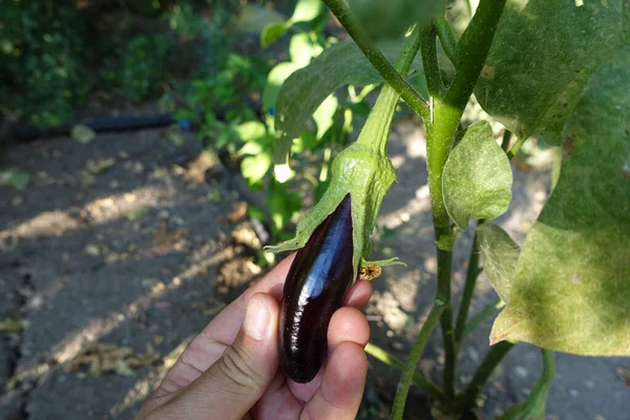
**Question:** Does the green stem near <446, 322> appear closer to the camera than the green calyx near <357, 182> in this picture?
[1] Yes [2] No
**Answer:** 2

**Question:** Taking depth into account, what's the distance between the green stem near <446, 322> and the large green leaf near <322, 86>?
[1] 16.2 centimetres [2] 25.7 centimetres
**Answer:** 1

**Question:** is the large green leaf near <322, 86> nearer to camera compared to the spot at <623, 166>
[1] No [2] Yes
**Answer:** 1

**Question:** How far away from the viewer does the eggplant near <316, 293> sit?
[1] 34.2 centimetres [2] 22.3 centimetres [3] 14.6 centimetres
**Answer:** 1

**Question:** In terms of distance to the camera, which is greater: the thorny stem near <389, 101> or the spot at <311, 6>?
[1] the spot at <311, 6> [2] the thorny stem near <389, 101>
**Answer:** 1

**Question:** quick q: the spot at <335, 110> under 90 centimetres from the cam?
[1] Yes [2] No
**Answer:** 1

